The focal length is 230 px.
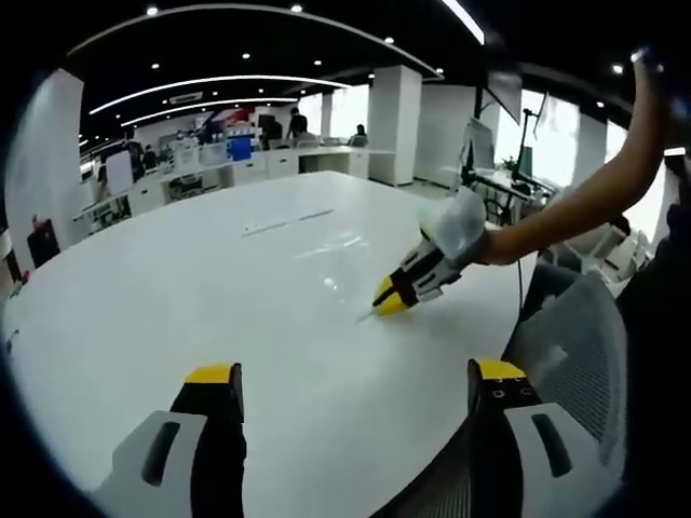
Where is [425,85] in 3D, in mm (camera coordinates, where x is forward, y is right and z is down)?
(3902, 1702, -4008)

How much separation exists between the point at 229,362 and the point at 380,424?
0.197 m

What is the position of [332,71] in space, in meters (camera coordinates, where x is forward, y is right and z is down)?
(4.036, -0.465, -4.477)

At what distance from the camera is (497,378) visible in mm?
78

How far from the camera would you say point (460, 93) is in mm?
3468

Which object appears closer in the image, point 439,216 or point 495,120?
point 439,216

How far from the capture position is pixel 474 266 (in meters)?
0.483

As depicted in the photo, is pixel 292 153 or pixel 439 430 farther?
pixel 292 153

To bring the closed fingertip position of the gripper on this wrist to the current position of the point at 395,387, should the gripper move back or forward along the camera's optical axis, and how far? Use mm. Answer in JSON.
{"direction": "forward", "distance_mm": 110}

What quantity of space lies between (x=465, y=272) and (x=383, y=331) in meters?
0.259

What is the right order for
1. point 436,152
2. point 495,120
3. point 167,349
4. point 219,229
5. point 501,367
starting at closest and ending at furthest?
1. point 501,367
2. point 167,349
3. point 219,229
4. point 495,120
5. point 436,152

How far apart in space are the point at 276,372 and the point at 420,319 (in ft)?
0.721

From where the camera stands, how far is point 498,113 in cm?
305.0

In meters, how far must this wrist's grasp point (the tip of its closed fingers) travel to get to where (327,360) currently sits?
0.160

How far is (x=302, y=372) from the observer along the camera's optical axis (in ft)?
0.806

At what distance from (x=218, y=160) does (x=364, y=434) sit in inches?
106.12

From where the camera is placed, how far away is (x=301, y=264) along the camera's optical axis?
0.444 m

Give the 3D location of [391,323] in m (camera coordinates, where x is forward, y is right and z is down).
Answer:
(0.326, 0.059, 0.092)

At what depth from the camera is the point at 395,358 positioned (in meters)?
0.271

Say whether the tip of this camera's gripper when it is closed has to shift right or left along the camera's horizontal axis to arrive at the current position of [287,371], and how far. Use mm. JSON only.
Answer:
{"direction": "left", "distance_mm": 74}

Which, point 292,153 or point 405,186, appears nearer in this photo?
point 292,153

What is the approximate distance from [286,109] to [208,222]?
6490mm

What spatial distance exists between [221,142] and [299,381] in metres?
2.629

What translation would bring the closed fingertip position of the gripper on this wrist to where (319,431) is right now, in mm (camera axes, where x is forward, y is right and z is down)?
(59, -31, 123)

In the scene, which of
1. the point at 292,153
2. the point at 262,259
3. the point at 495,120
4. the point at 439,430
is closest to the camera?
the point at 439,430

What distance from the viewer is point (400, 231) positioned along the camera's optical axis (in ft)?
2.015

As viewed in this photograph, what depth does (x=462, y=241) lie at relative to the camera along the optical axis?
0.231m
